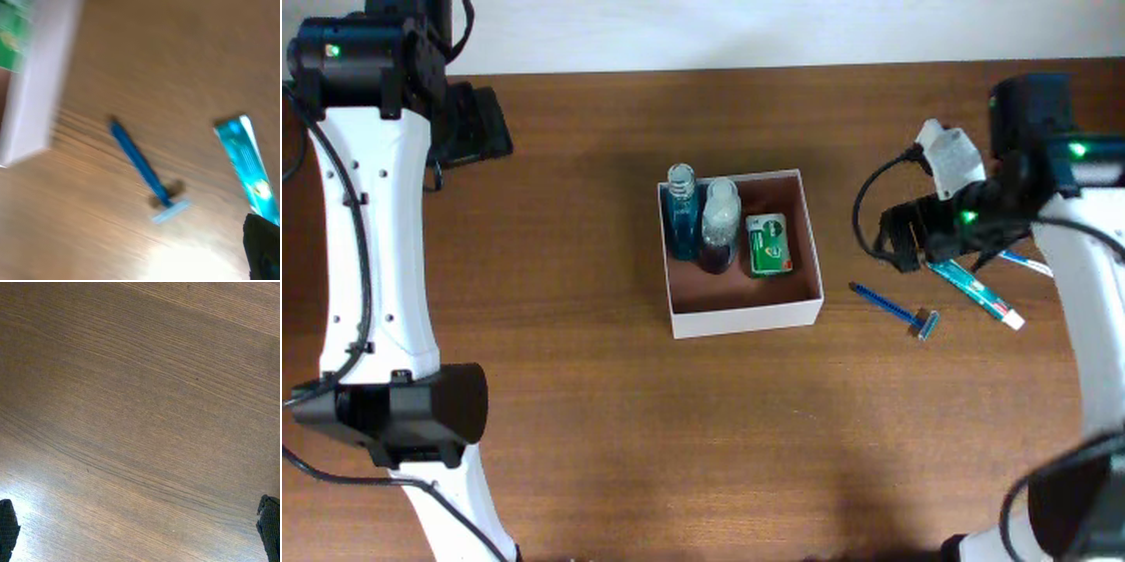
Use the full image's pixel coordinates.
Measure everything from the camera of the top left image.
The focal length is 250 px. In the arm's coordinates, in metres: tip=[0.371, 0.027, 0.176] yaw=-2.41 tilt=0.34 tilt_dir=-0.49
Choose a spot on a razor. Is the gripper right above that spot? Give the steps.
Razor: at (146, 175)
Going straight down, the gripper lands at: (130, 154)
Error right in the image ≈ 0.018 m
Error up in the image ≈ -0.023 m
Image right, in the arm's axes = (cos(yaw), sin(yaw)) = (cos(-2.41), sin(-2.41)) = (-0.744, -0.668)
Image up, in the arm's axes = (-sin(yaw), cos(yaw)) = (0.668, -0.744)
Move = error right × image right + error up × image up = 0.018 × (-0.744, -0.668) + (-0.023) × (0.668, -0.744) = (-0.029, 0.005) m
Goal = tip + move = (0.371, 0.027) + (-0.029, 0.005) = (0.342, 0.032) m
Length of the move = √((-0.029)² + 0.005²) = 0.029 m
Lined up (within 0.02 m)? 0.029 ≥ 0.02, so no
